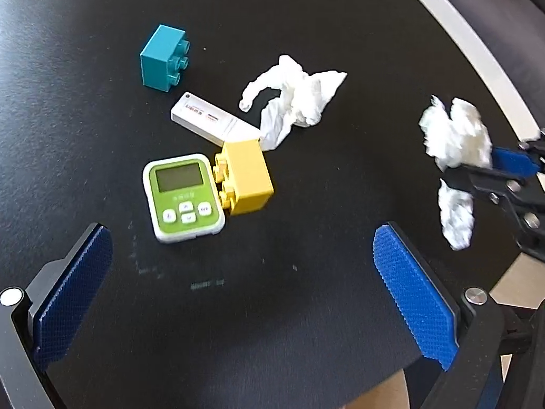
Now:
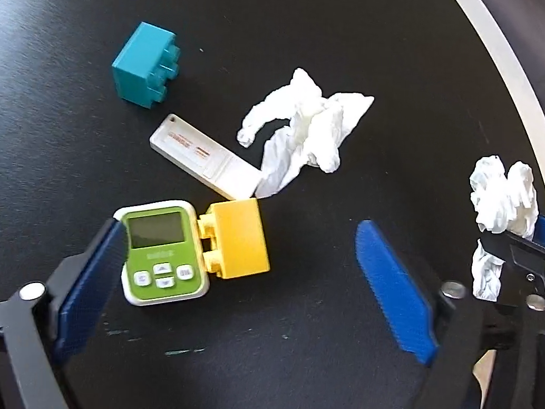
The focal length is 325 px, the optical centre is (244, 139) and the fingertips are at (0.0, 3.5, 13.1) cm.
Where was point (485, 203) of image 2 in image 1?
[433, 137]
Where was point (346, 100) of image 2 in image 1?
[323, 75]
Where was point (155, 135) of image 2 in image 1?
[175, 108]
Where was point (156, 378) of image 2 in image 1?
[185, 310]
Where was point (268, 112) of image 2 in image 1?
[261, 83]
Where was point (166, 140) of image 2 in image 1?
[184, 111]
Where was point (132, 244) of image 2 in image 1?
[159, 190]
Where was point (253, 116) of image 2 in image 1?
[249, 89]
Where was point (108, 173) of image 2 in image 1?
[137, 140]
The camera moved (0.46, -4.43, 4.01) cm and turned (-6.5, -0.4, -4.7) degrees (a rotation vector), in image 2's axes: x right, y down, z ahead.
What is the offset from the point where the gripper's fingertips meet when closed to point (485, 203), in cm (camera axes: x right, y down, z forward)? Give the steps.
In image 1: (433, 137)
Lens distortion: too large to triangulate
Depth by eye ≈ 12.2 cm
Right of the camera ≈ 11.6 cm
Down from the camera ≈ 3.1 cm
Offset = (right, down, depth) − fingertips = (11.6, 3.1, 12.2) − (0.0, 3.5, 13.1) = (11.6, -0.4, -0.9) cm
Is that point where the fingertips would close? no
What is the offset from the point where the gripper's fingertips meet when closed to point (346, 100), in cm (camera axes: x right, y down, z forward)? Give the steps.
In image 1: (323, 75)
Lens distortion: small
Corrected for the turn = (323, 75) rotated by (6.5, 0.4, 4.7) degrees = (334, 43)
Parallax in y = 43 − 100 = -57 px
Pixels from centre = 43 − 139 = -96 px
Depth = (focal length × move down − pixels from centre × move ahead) ÷ parallax = (325 × (-4.43) − (-96) × 4.01) ÷ (-57) = (-1439.75 − (-384.96)) ÷ (-57) = -1054.79 ÷ (-57) = 18.5 cm
Right of the camera ≈ 6.1 cm
Down from the camera ≈ -2.3 cm
Offset = (right, down, depth) − fingertips = (6.1, -2.3, 18.5) − (0.0, 3.5, 13.1) = (6.1, -5.8, 5.4) cm
Is that point where the fingertips would close? no
